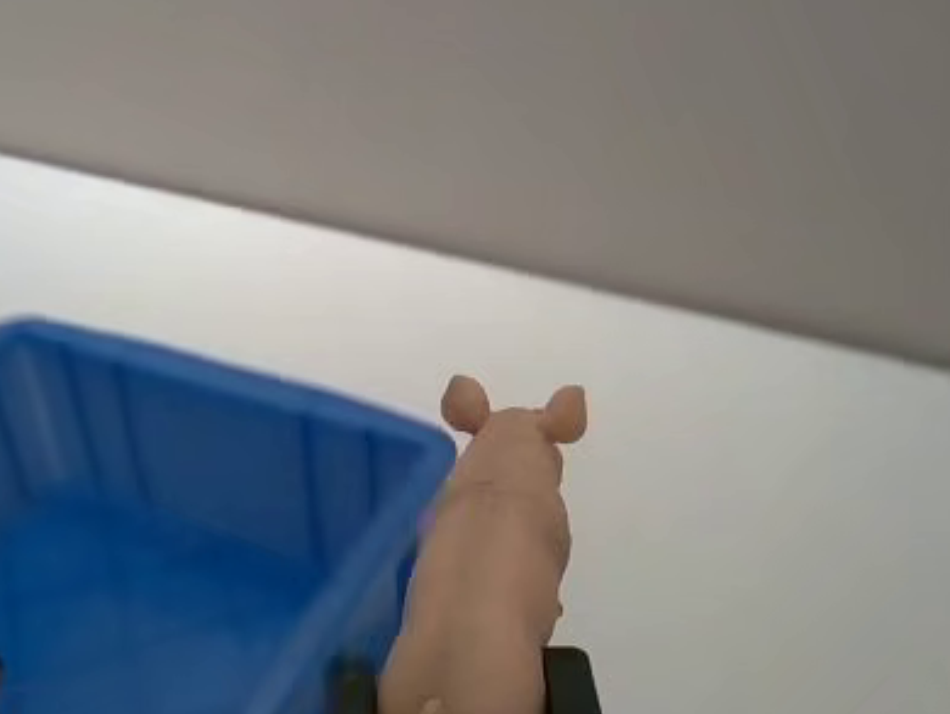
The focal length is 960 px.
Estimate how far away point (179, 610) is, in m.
0.329
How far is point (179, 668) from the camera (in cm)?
31.1
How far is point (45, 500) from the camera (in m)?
0.366
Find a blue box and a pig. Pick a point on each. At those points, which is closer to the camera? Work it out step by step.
Blue box: at (169, 532), depth ≈ 35.7 cm
Pig: at (461, 690), depth ≈ 16.0 cm
Depths: 16.0 < 35.7
Closer: pig
